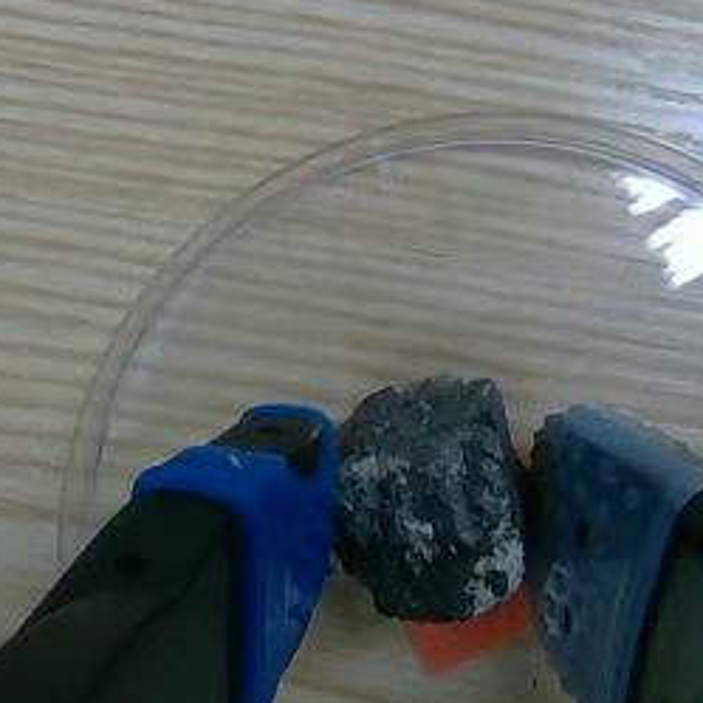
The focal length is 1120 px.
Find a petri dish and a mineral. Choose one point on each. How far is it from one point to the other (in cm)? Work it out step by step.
Petri dish: pixel (244, 309), depth ≈ 13.2 cm
Mineral: pixel (427, 498), depth ≈ 12.9 cm
Offset in the image plane ≈ 3.1 cm
Depth offset = 13.2 - 12.9 = 0.3 cm
Straight-line distance = √(offset in the image plane² + depth offset²) = √(3.1² + 0.3²) = 3.1 cm
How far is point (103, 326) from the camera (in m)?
0.13
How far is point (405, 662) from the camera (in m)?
0.13
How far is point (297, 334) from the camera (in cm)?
13.2
